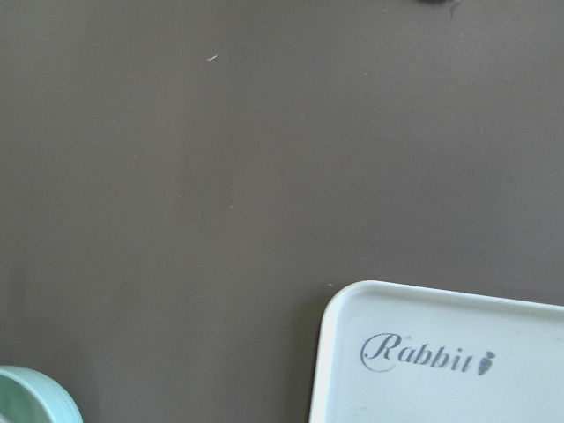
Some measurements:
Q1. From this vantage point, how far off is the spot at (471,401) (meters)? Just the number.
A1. 0.273

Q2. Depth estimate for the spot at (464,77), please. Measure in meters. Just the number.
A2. 0.300

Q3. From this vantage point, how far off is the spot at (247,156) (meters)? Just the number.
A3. 0.323

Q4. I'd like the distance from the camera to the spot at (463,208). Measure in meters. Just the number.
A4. 0.290

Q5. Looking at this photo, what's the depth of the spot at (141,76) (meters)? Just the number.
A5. 0.347

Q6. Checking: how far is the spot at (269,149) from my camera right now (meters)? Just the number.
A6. 0.320

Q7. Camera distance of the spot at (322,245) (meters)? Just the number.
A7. 0.304

